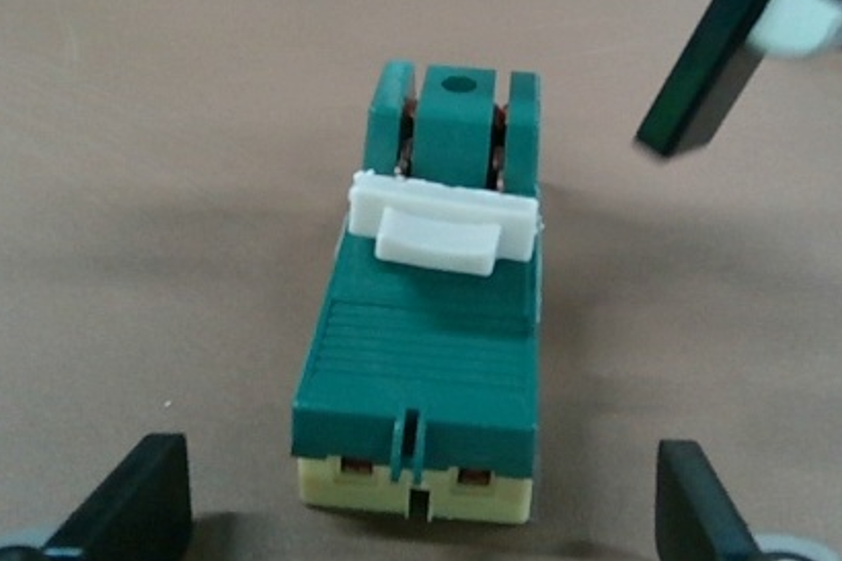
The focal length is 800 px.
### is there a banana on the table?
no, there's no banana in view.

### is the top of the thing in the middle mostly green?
yes, its top is mostly green.

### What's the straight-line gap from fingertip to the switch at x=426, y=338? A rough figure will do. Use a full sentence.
The gap between the jaw tips and the switch at x=426, y=338 is about 4cm.

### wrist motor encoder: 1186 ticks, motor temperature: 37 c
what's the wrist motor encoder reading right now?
the wrist motor encoder reads 1186 ticks.

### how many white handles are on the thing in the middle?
there's one white handle.

